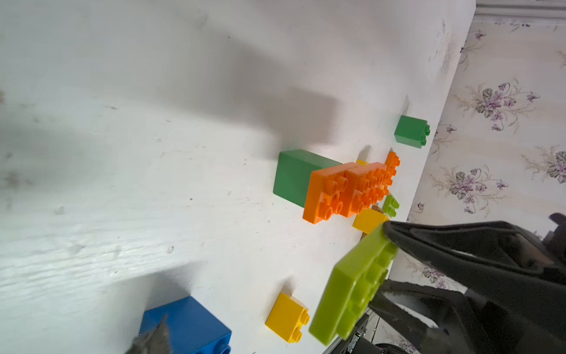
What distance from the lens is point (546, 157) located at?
684 mm

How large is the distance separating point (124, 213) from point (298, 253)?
192 mm

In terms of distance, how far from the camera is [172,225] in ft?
0.533

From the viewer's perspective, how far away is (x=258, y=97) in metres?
0.185

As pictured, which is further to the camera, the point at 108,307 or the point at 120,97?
the point at 108,307

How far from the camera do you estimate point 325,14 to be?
0.706 feet

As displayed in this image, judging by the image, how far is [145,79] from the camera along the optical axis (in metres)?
0.128

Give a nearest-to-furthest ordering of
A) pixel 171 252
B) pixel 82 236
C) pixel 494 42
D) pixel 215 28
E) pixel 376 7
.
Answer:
pixel 82 236, pixel 215 28, pixel 171 252, pixel 376 7, pixel 494 42

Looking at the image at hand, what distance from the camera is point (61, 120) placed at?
0.109 m

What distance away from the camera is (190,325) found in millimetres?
165

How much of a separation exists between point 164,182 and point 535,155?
874mm

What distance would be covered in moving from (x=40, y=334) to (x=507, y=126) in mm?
920

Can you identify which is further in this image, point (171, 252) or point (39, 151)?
point (171, 252)

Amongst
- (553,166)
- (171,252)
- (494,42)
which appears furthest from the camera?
(494,42)

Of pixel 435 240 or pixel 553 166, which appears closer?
pixel 435 240

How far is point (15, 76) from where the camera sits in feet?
0.317

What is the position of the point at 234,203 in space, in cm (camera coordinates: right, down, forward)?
(-3.2, 1.7, 19.7)

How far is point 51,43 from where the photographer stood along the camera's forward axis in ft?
0.331

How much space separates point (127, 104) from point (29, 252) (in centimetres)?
6.3

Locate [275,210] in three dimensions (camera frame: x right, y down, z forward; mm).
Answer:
(-6, 26, 241)

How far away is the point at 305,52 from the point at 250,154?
0.261 feet

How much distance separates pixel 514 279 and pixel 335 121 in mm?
181

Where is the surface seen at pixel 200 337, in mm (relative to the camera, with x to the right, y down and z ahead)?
(-44, 80, 158)
